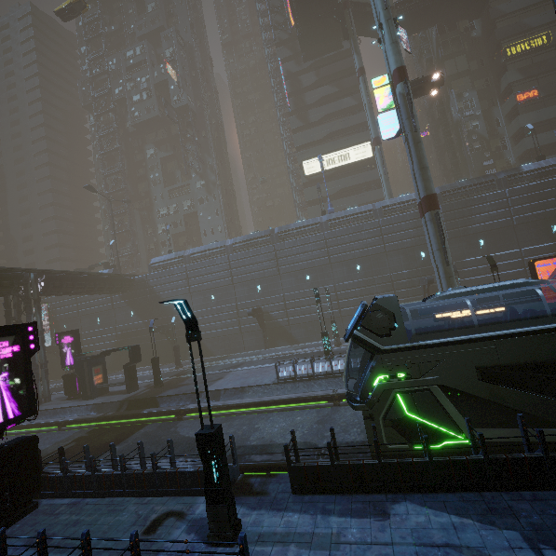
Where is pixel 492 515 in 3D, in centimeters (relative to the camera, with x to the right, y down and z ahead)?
(448, 496, 631)

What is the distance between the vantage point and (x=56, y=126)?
67.1 m

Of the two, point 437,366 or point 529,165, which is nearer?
point 437,366

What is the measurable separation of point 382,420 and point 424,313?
4.10 metres

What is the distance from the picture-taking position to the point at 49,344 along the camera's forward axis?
43595 mm

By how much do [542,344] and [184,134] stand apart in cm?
5980

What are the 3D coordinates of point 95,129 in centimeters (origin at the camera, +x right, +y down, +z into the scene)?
(-3756, -3052, 6080)

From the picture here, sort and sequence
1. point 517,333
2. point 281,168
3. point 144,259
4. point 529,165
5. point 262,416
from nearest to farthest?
point 517,333, point 262,416, point 529,165, point 144,259, point 281,168

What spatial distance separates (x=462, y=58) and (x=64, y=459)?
2270 inches

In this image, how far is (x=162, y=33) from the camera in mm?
53521

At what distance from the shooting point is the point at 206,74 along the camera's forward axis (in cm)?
6113

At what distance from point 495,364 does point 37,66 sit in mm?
96070

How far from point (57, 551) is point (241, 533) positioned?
597cm

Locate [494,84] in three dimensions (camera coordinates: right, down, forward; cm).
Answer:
(2954, -2652, 4040)

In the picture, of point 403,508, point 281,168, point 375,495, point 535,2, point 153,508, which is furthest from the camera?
point 281,168

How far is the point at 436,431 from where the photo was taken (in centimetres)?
890

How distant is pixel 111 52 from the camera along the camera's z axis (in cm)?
6143

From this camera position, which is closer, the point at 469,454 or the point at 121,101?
the point at 469,454

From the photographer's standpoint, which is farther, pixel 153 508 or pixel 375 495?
pixel 153 508

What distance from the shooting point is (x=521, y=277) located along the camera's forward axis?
28.7 metres

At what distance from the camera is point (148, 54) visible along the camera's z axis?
54.2m

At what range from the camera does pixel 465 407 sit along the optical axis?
8699mm

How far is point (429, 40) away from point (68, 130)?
76.8m
